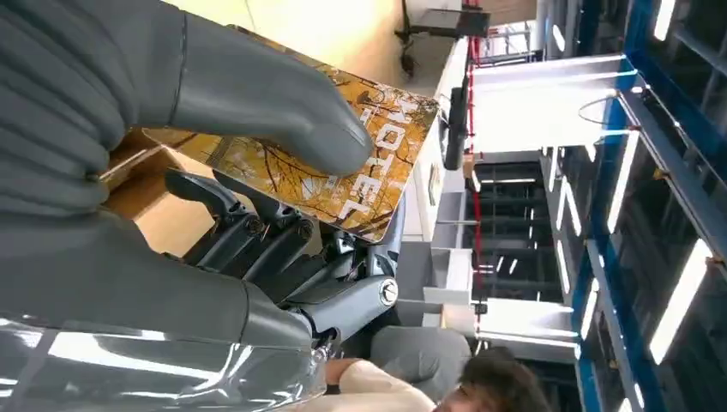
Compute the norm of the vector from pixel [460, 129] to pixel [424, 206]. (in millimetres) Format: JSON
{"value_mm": 318}
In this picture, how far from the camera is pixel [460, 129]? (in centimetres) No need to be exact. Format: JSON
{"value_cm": 96}
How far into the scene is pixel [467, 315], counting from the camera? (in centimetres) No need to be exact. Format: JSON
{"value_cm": 318}
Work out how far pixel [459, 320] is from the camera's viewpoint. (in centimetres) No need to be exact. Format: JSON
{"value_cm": 315}
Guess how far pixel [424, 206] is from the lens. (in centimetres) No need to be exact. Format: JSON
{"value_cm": 75}
